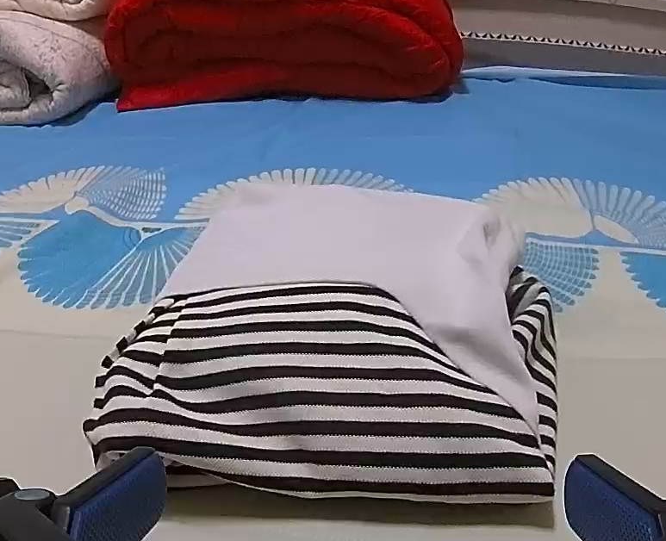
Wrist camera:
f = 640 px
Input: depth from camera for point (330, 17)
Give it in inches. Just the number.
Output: 35.4
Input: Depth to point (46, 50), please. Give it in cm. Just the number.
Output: 95.5
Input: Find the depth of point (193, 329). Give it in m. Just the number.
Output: 0.366
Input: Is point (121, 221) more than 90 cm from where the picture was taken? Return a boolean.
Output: False
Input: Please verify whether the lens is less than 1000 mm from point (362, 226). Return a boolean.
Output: True
